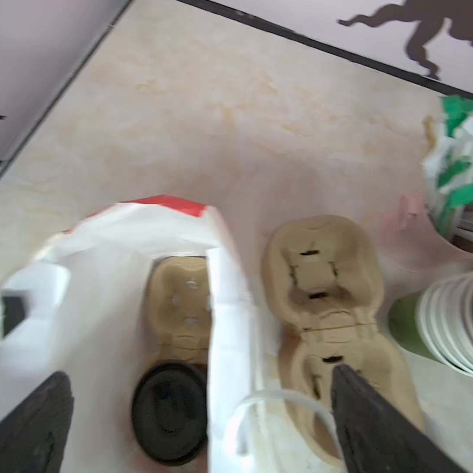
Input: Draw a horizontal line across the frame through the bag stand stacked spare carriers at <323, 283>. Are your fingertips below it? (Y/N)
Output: Y.
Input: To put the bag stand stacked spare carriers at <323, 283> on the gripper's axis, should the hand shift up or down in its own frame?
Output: For pointing at the bag stand stacked spare carriers at <323, 283>, the required vertical shift in the gripper frame is down.
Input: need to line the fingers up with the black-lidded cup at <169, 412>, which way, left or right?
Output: Relative to the gripper, the black-lidded cup at <169, 412> is on the left.
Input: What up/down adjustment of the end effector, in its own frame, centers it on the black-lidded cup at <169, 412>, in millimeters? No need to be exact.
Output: From the hand camera's perspective, the black-lidded cup at <169, 412> is offset from the gripper centerline by 218 mm down.
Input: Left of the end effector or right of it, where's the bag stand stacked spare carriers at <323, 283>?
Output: The bag stand stacked spare carriers at <323, 283> lies to the gripper's right.
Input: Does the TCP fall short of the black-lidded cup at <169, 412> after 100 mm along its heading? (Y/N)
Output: Y
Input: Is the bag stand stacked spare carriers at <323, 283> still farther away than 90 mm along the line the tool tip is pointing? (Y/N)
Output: Y
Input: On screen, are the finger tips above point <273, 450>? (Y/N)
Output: Y.
